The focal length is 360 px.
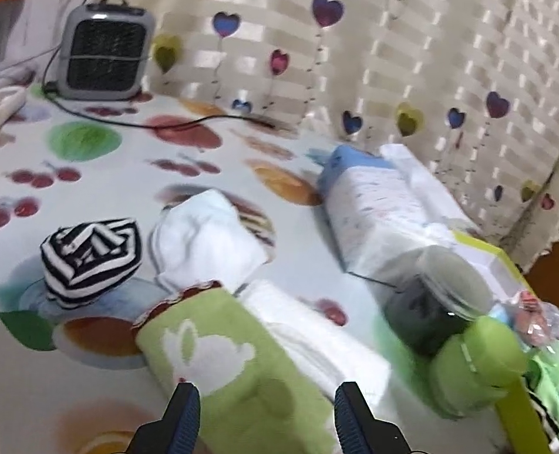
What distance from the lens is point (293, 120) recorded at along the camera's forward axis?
0.711 metres

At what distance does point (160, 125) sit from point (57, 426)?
359 mm

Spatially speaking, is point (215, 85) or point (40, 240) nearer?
point (40, 240)

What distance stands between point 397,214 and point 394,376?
0.399ft

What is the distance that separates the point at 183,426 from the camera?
0.280 ft

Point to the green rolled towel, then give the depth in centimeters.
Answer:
(243,375), 15.1 centimeters

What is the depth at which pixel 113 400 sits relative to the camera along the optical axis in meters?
0.145

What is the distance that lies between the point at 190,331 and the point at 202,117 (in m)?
0.382

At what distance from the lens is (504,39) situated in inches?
24.83

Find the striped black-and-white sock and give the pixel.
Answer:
(90, 259)

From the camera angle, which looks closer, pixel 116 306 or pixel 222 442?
pixel 222 442

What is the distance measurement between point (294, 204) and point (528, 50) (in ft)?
2.517

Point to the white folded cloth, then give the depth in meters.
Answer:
(312, 339), 0.195 meters

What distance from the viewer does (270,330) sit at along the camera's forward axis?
190 millimetres

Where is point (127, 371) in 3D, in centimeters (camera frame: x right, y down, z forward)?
(-7.7, 7.1, 16.1)

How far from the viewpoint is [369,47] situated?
61.9 cm

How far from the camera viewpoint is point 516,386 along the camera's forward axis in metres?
0.221

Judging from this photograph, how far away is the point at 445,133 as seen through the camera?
0.715m

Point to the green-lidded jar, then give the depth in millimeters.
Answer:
(478,368), 192 millimeters

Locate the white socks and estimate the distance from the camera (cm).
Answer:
[207, 242], 20.9 cm

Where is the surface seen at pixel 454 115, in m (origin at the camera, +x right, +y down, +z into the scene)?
(0.366, -0.250, 0.682)

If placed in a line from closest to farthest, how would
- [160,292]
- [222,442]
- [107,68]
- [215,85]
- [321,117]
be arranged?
[222,442] → [160,292] → [107,68] → [215,85] → [321,117]
